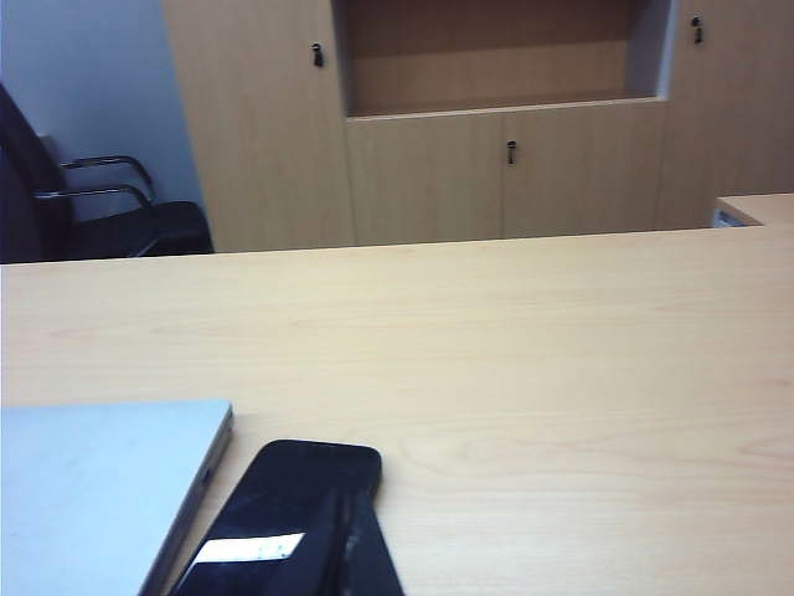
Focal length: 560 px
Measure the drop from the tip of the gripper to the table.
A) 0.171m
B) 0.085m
A) 0.171m
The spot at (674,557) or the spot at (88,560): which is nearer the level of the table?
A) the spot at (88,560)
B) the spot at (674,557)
B) the spot at (674,557)
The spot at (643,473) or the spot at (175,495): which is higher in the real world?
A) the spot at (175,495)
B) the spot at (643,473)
A) the spot at (175,495)
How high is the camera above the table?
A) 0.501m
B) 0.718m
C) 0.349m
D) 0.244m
D) 0.244m
